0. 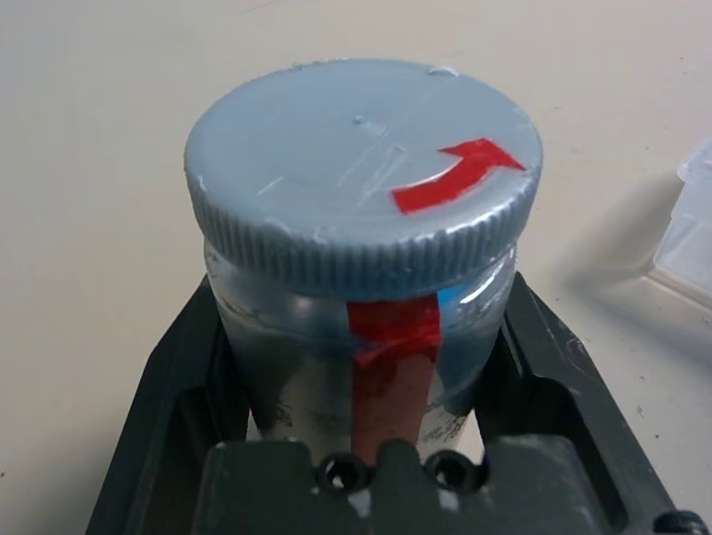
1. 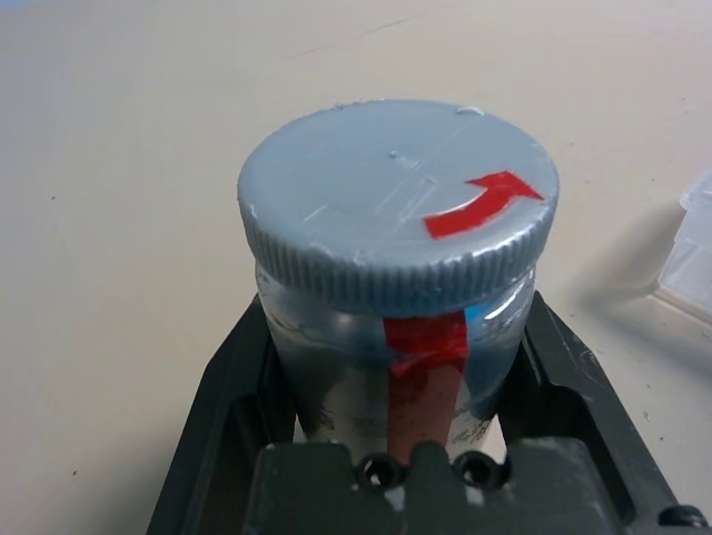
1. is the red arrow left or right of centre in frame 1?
Right.
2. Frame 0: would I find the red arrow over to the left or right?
Right.
